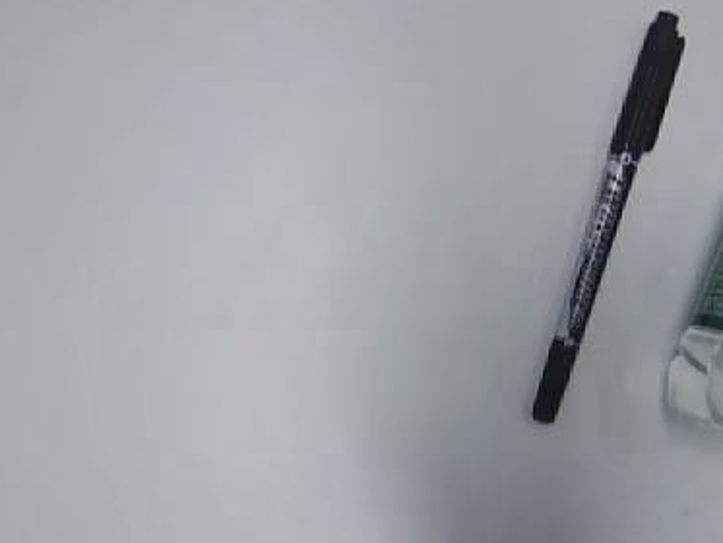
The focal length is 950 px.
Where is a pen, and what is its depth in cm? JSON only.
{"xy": [646, 101], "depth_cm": 30.5}
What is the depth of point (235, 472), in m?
0.314
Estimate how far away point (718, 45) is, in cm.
31.4
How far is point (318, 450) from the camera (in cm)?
31.5
